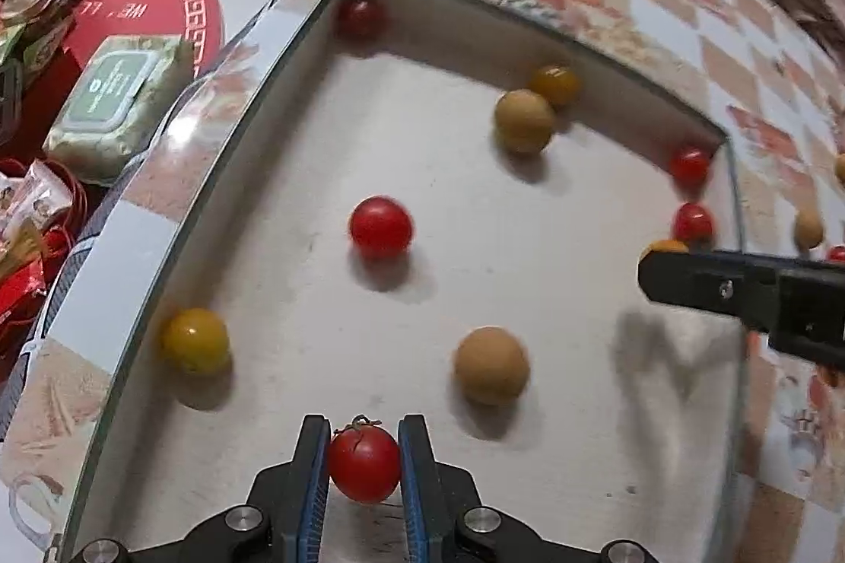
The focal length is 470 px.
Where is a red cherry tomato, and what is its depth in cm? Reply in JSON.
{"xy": [362, 453], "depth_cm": 11.3}
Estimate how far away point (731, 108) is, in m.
0.233
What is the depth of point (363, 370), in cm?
15.6
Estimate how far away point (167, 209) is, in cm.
17.1
